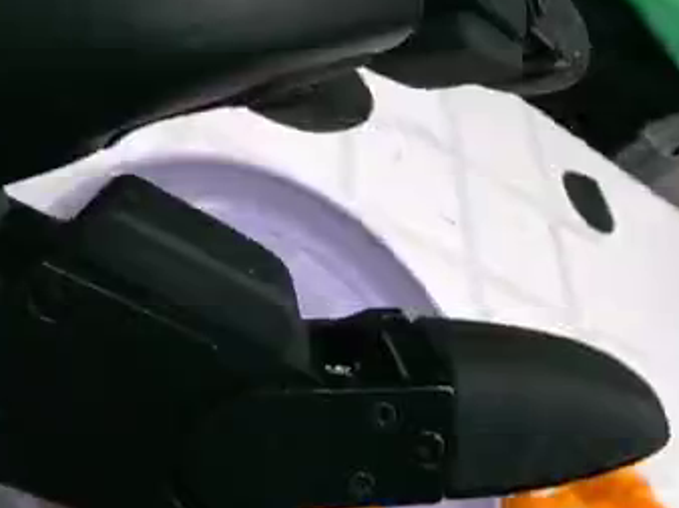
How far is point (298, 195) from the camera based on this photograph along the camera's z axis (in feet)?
1.141

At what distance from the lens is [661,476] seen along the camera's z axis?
1.477 ft

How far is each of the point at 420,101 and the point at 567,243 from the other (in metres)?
0.142

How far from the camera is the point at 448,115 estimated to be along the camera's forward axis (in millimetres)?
528

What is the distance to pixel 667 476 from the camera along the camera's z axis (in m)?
0.455

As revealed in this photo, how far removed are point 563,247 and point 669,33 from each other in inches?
15.31

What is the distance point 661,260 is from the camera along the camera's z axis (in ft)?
2.056

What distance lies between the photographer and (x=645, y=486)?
34.8 cm

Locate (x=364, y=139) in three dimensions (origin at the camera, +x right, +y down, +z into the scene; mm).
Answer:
(15, -65, 449)

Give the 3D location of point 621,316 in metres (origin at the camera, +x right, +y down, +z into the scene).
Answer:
(0.195, 0.043, 0.529)

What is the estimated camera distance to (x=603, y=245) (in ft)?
1.871

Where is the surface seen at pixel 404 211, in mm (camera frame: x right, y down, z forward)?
(36, -23, 434)

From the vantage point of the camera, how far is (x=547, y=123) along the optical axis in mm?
626

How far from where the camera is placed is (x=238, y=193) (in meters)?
0.335

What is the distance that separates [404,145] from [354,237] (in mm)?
130
